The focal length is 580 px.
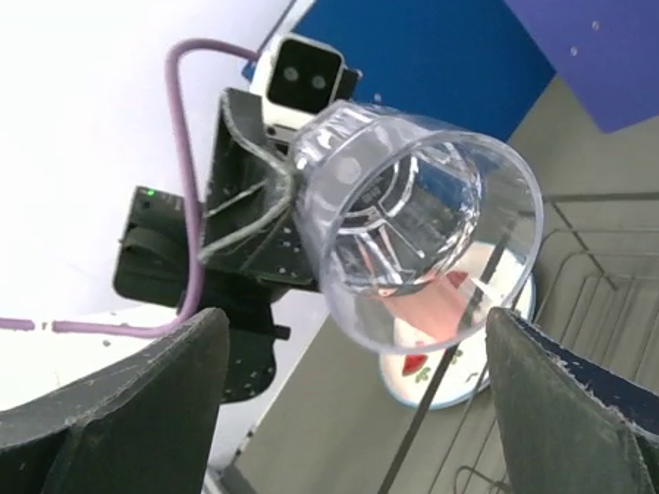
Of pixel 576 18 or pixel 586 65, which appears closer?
pixel 576 18

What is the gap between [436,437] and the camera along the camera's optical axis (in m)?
0.558

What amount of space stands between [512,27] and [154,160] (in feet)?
1.676

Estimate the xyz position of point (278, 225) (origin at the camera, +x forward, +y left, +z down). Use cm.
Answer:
(24.1, 2.1, -0.9)

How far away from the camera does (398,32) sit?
67.5cm

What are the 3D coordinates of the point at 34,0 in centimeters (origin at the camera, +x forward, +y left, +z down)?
(71.8, 35.8, -30.0)

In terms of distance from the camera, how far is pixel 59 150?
2.455 ft

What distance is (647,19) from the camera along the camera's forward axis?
51.2 cm

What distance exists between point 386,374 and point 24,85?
56.0 centimetres

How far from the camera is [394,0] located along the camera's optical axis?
0.663 meters

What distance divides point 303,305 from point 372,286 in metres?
0.731

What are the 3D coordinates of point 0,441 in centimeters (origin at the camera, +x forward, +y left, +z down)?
(6.8, 3.7, 2.2)

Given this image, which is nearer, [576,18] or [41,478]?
[41,478]

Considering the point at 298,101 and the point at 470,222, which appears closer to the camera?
the point at 470,222

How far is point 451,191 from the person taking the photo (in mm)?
205

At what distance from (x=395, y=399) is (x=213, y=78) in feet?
1.664

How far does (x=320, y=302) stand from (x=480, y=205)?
0.747 meters

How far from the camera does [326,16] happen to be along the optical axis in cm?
63.9

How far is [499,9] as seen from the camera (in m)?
0.717

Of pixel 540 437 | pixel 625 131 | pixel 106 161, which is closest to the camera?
pixel 540 437

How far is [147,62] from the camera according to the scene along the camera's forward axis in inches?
30.83

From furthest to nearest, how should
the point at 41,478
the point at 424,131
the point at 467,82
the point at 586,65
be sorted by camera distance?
the point at 467,82 → the point at 586,65 → the point at 424,131 → the point at 41,478

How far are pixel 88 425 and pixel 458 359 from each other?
0.543 metres
